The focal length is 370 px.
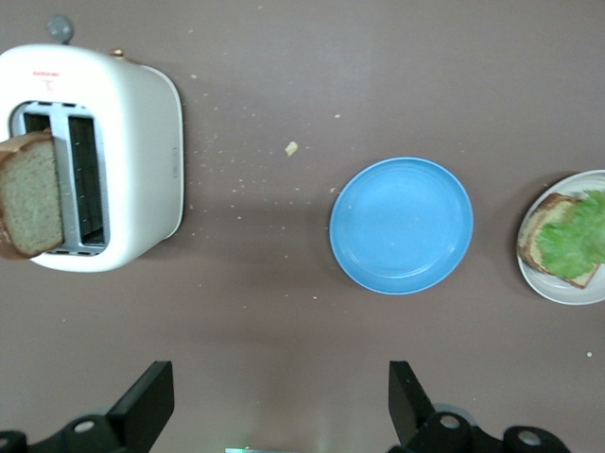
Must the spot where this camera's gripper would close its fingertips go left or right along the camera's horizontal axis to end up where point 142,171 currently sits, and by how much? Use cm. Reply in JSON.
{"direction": "left", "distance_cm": 15.8}

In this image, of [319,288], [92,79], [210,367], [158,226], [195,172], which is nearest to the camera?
[92,79]

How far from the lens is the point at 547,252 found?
0.50 metres

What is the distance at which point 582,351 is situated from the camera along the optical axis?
0.59m

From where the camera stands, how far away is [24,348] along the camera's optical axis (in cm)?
59.0

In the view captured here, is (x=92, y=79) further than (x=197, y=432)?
No

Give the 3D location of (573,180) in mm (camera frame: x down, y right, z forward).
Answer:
(-70, 376, 509)

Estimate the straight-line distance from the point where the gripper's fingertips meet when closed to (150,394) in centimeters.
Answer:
5.7

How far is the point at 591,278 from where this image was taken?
1.753ft

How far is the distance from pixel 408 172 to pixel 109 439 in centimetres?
46.8

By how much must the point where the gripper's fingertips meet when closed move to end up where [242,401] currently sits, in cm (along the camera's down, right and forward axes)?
(22.8, -9.6, 45.2)

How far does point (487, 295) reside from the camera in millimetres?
564

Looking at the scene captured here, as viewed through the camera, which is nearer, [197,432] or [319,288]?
[319,288]

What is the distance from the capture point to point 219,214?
529 millimetres

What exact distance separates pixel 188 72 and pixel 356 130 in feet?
0.77

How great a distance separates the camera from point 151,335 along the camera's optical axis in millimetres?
583

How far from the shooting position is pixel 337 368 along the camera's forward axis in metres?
0.60

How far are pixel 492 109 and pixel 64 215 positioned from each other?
53.2cm

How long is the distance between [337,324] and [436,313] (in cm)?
15.6

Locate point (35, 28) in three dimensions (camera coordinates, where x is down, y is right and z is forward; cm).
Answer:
(-25.7, -34.4, 46.4)

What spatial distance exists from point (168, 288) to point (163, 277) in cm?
1.8

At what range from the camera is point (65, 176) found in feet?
1.18

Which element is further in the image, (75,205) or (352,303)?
(352,303)

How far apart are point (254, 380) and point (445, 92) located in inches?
20.65

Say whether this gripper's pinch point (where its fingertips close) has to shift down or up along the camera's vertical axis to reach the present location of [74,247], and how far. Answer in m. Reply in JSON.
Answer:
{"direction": "up", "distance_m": 0.044}

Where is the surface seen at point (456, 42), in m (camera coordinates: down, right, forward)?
(-0.242, 0.194, 0.468)

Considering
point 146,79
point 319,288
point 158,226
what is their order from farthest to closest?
point 319,288 → point 158,226 → point 146,79
